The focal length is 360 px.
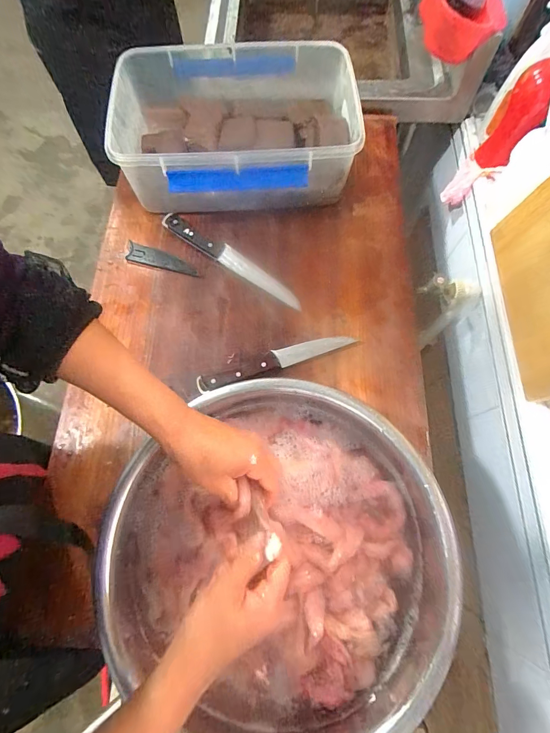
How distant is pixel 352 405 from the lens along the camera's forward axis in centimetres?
44.5

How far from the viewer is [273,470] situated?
355mm

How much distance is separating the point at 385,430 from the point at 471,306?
0.479 metres

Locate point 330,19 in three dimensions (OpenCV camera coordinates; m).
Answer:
(0.157, -0.987, 1.010)

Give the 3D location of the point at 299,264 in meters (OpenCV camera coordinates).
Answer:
(0.046, -0.193, 0.677)

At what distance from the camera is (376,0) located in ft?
3.074

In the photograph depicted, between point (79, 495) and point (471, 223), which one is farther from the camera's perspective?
point (471, 223)

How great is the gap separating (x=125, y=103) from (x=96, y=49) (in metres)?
0.228

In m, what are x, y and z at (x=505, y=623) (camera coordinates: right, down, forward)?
(0.408, 0.455, 0.645)

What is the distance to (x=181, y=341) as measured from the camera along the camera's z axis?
0.605 metres

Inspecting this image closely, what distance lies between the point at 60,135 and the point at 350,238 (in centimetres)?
174.2

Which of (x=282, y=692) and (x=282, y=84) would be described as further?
(x=282, y=84)

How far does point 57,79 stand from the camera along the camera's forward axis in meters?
0.824

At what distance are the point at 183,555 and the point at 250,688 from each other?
0.152 m

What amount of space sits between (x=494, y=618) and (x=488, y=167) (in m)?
0.873

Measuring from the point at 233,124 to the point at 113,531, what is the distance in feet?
2.417

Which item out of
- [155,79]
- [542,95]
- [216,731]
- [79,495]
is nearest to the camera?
[216,731]

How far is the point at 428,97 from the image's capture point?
0.769 meters

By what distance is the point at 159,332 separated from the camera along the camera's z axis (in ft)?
1.995

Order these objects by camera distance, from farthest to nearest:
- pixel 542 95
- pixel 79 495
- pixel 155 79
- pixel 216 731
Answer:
pixel 155 79, pixel 542 95, pixel 79 495, pixel 216 731

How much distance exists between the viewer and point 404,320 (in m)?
0.623

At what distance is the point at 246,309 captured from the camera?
631 millimetres

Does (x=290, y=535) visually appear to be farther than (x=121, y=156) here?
No
